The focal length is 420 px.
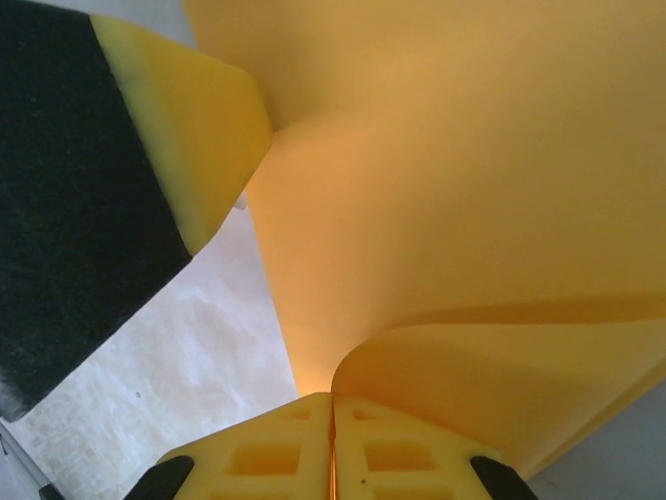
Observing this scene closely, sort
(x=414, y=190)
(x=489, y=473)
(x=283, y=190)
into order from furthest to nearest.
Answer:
(x=283, y=190), (x=414, y=190), (x=489, y=473)

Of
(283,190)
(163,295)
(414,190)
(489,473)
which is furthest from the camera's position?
(163,295)

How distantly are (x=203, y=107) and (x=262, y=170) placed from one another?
3.8 centimetres

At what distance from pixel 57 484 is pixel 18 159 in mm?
455

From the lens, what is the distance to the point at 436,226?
0.078 meters

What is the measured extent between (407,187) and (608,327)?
1.60 inches

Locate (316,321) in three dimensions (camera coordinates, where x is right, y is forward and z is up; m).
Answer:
(-0.004, 0.104, -0.018)

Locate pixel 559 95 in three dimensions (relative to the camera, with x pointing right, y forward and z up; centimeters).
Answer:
(3.3, 6.1, 2.3)

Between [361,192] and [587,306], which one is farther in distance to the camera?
[361,192]

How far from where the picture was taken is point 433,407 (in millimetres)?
85

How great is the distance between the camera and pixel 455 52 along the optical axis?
6.8 centimetres

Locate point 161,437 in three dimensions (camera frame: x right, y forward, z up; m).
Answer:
(-0.080, 0.191, -0.087)

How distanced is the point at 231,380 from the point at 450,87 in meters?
0.113

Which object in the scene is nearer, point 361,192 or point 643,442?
point 643,442

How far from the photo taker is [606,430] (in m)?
0.068

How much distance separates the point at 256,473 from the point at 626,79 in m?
0.083

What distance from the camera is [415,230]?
8.1cm

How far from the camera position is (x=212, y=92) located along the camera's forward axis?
0.221ft

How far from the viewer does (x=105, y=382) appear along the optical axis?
22.1 centimetres

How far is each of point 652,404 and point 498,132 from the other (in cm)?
4.9

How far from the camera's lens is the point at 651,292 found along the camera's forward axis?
2.37 inches

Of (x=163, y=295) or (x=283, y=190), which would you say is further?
(x=163, y=295)

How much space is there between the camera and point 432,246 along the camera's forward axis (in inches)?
3.13
